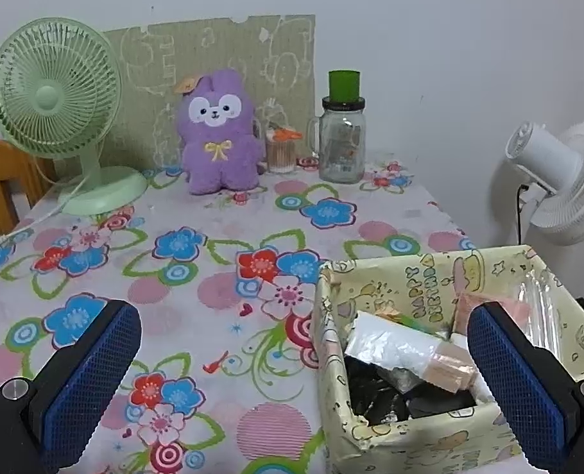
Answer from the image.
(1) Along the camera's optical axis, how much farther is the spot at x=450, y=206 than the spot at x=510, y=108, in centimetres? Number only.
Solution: 11.8
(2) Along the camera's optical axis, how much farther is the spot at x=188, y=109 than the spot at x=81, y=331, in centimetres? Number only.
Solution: 26.2
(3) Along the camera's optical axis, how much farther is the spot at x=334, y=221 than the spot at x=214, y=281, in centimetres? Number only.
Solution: 10.7
